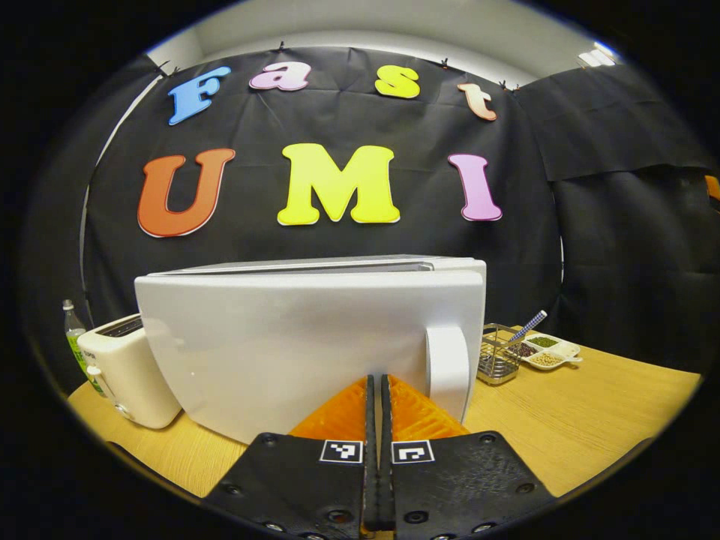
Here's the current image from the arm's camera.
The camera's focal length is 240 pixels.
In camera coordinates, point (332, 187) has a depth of 26.2in.
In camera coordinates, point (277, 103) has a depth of 23.9in.
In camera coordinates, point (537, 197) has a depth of 31.4in.
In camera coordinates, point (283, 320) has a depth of 5.6in.
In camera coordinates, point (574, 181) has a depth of 26.0in.
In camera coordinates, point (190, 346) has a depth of 5.8in.
